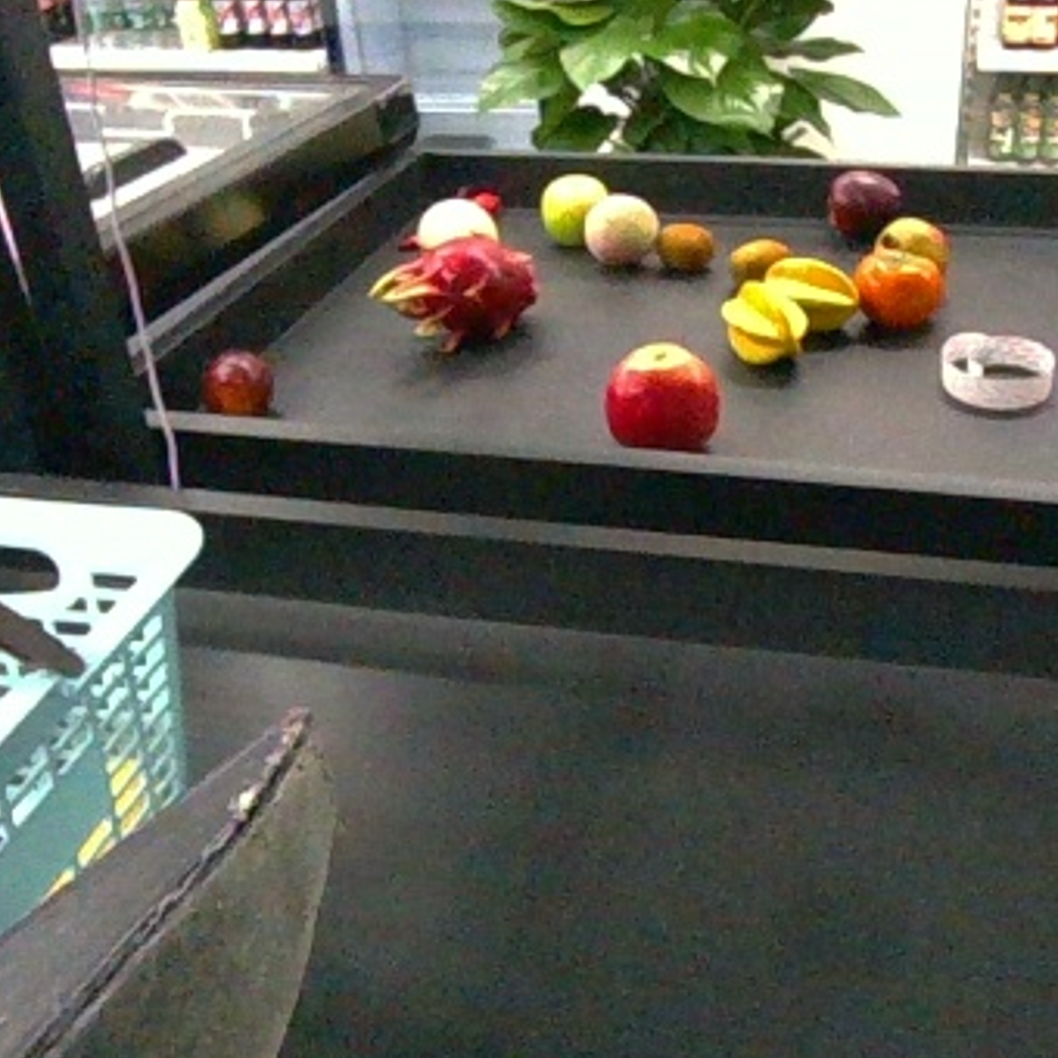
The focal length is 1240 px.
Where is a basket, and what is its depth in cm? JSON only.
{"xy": [1, 773], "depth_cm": 48.5}
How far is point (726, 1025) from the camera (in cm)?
57.0
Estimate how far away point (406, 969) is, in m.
0.599
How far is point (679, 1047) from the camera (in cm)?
56.1
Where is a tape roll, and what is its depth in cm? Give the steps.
Pixel: (997, 371)
Edge pixels: (944, 373), (1053, 373)
Span in pixels = 1053 - 944 = 109 px
True span ≈ 9.5 cm
Depth = focal length * true span / span in pixels = 1240 * 9.5 / 109 = 108.1 cm
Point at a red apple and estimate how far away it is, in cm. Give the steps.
Pixel: (664, 399)
Edge pixels: (605, 396), (720, 396)
Span in pixels = 720 - 605 = 115 px
True span ≈ 9.3 cm
Depth = focal length * true span / span in pixels = 1240 * 9.3 / 115 = 100.3 cm
